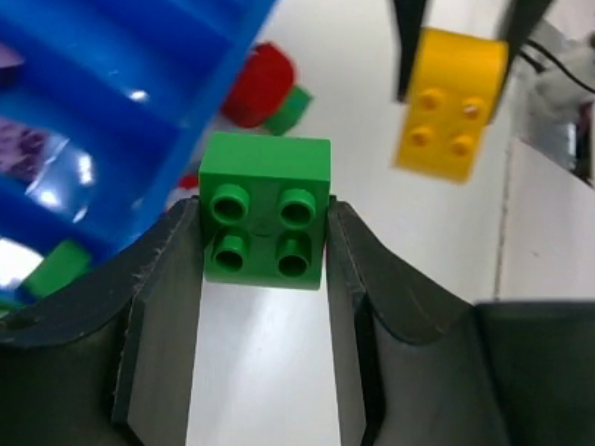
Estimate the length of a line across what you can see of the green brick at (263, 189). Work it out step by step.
True span: about 3.9 cm
Edges: (257, 285), (267, 137)
Span in the image = sqrt((267 - 257)^2 + (285 - 137)^2) = 148 px
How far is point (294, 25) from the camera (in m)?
0.523
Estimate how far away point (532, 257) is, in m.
0.567
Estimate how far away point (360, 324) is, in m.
0.080
